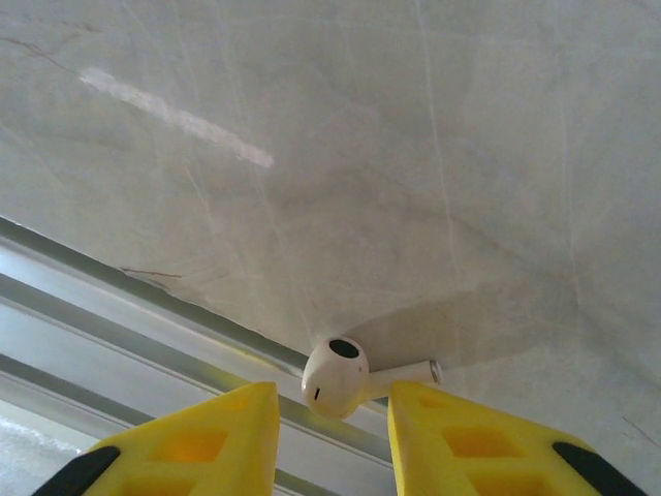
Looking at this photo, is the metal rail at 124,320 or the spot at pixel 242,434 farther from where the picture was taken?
The more distant is the metal rail at 124,320.
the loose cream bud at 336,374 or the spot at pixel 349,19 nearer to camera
The nearer one is the spot at pixel 349,19.
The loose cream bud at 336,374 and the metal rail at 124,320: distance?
It comes to 0.055 m.
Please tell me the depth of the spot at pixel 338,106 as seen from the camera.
0.072 m, roughly.
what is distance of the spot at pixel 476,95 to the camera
About 0.069 m.
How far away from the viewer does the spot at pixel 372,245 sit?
Roughly 0.084 m from the viewpoint.
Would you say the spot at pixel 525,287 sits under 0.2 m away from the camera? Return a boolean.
true
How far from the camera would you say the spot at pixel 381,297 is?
0.090 m, roughly.
